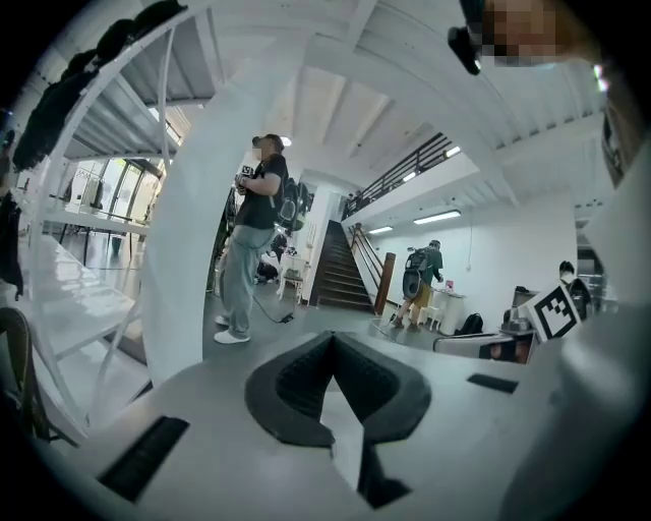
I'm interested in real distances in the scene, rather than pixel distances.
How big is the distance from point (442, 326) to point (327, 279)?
2475mm

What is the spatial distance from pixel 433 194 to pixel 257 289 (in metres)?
3.713

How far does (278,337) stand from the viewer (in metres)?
1.318

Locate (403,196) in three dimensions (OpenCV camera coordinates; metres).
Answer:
(1.567, -1.303, 2.911)

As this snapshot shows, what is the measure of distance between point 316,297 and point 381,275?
137.1 cm

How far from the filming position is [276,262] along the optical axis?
12.083 ft

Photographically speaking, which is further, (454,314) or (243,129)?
(454,314)

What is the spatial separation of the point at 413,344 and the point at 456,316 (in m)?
1.222

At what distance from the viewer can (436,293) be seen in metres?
2.835

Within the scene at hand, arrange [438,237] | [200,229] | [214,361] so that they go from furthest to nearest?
[438,237]
[214,361]
[200,229]

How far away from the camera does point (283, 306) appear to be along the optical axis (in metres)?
2.180

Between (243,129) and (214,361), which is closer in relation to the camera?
(243,129)

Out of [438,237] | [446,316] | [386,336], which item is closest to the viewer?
[386,336]

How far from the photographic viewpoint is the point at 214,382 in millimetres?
611

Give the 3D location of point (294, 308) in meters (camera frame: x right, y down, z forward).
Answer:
(-0.516, 0.758, 2.232)

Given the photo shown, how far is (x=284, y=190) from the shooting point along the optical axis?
3.294ft

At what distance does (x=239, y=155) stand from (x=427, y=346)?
2.654m

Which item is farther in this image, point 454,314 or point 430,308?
point 430,308

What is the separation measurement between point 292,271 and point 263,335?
5.349 ft

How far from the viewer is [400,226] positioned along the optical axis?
469.4 cm

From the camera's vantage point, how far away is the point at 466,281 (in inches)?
92.09

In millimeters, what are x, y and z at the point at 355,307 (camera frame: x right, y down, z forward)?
(533, 971, 2934)

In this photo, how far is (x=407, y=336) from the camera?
1.971 m
